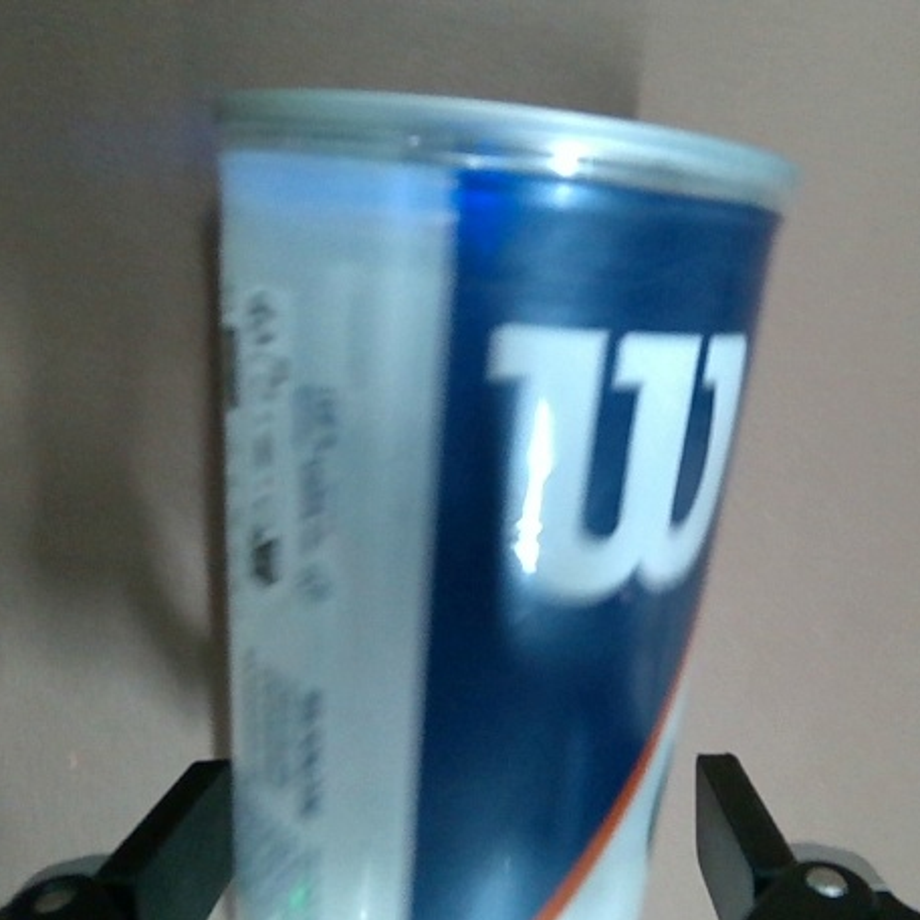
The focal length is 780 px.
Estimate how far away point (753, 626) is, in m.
0.195
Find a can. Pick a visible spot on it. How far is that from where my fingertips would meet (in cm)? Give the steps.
Where the fingertips would meet: pixel (467, 771), depth ≈ 16.4 cm
Can: pixel (489, 303), depth ≈ 9.5 cm
Forward = object depth - fingertip depth = 9.5 - 16.4 = -6.9 cm
Right of the fingertips ≈ 0.7 cm
Down from the fingertips ≈ -8.2 cm
Straight-line distance = √(forward² + right² + down²) = √((-6.9)² + 0.7² + (-8.2)²) = 10.7 cm
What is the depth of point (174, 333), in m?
0.141
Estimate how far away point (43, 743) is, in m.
0.161
